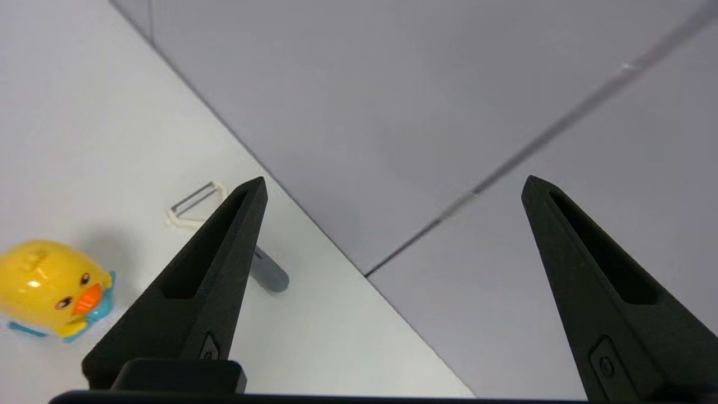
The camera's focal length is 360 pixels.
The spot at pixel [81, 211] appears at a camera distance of 342 mm.
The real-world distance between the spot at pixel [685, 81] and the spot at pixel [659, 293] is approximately 127 mm.
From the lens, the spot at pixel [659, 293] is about 83 mm away.
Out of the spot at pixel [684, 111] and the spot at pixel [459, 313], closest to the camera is the spot at pixel [684, 111].
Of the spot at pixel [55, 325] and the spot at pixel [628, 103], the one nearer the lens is the spot at pixel [628, 103].
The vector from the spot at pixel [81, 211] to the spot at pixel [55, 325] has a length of 136 mm.
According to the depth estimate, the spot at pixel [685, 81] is 156 mm from the camera.
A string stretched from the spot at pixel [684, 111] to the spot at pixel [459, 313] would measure 225 mm.
